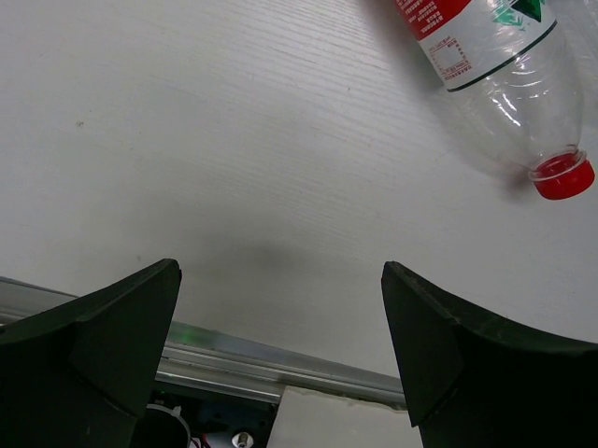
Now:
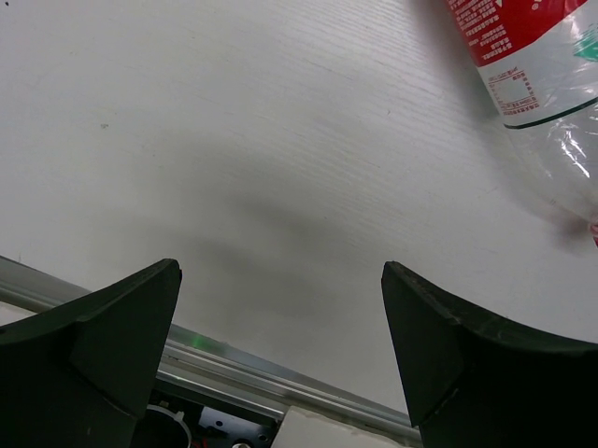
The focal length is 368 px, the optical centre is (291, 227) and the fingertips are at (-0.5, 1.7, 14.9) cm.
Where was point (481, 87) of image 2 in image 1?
[424, 61]
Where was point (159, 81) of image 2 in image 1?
[132, 77]
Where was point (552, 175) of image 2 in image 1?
[494, 133]
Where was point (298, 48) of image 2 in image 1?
[261, 36]
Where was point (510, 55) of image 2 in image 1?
[443, 26]
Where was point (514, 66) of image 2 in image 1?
[447, 35]
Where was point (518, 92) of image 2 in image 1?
[453, 58]
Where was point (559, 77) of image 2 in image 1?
[484, 40]
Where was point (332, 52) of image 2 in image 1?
[292, 39]
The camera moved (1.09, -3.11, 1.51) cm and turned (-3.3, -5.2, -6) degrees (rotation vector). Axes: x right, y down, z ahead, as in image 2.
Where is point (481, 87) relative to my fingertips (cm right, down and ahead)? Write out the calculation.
Match in image 1: (424, 61)
Lens distortion: small
Without the rotation = (424, 61) rotated by (3.3, 5.2, 6) degrees = (487, 45)
Parallax in y = 45 − 87 = -42 px
Pixels from centre = 45 − 227 = -182 px
Depth = (focal length × move down − pixels from centre × move ahead) ÷ parallax = (368 × (-3.11) − (-182) × 1.51) ÷ (-42) = (-1144.48 − (-274.82)) ÷ (-42) = -869.66 ÷ (-42) = 20.7 cm
Right of the camera = (x − centre x) × depth ÷ focal length = (481 − 291) × 20.7 ÷ 368 = 10.7 cm
Down from the camera = (y − centre y) × depth ÷ focal length = (87 − 227) × 20.7 ÷ 368 = -7.9 cm
Offset = (right, down, depth) − fingertips = (10.7, -7.9, 20.7) − (-0.5, 1.7, 14.9) = (11.2, -9.6, 5.8) cm
Between the fingers? no
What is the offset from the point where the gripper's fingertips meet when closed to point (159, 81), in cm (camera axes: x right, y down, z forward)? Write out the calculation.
Match in image 1: (132, 77)
Lens distortion: small
Without the rotation = (132, 77) rotated by (3.3, 5.2, 6) degrees = (184, 43)
Parallax in y = 43 − 81 = -38 px
Pixels from centre = 43 − 227 = -184 px
Depth = (focal length × move down − pixels from centre × move ahead) ÷ parallax = (368 × (-3.11) − (-184) × 1.51) ÷ (-38) = (-1144.48 − (-277.84)) ÷ (-38) = -866.64 ÷ (-38) = 22.8 cm
Right of the camera ≈ -8.3 cm
Down from the camera ≈ -9.1 cm
Offset = (right, down, depth) − fingertips = (-8.3, -9.1, 22.8) − (-0.5, 1.7, 14.9) = (-7.8, -10.8, 7.9) cm
Between the fingers? no
